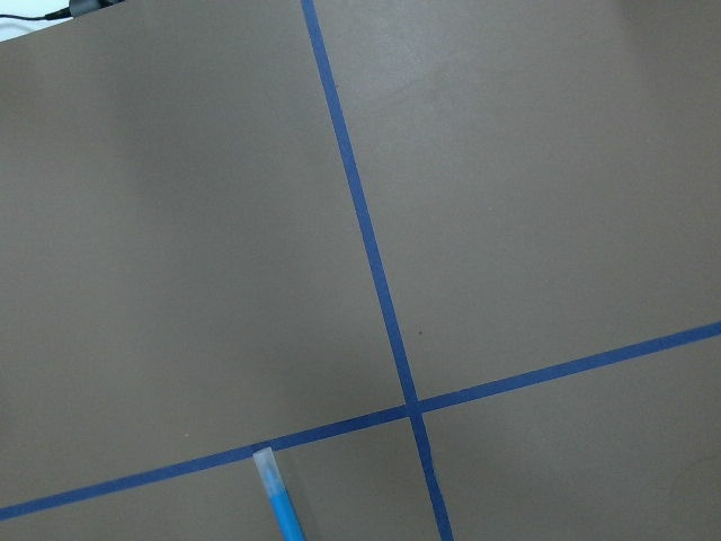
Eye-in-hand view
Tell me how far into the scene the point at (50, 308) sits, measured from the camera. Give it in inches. The z-distance from the camera to the point at (50, 308) is 17.5 inches.
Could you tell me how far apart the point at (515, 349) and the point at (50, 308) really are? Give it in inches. The point at (515, 349) and the point at (50, 308) sit about 15.4 inches from each other.
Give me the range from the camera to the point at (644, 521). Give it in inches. From the lens, the point at (644, 521) is about 15.9 inches away.
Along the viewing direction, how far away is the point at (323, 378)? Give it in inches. Looking through the camera, the point at (323, 378) is about 16.7 inches away.
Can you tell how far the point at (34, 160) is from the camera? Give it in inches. The point at (34, 160) has a depth from the camera of 17.8 inches.
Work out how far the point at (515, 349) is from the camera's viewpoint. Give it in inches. The point at (515, 349) is at a depth of 16.4 inches.
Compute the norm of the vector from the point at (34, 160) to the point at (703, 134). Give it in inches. As the crow flies, the point at (34, 160) to the point at (703, 134) is 22.0 inches.
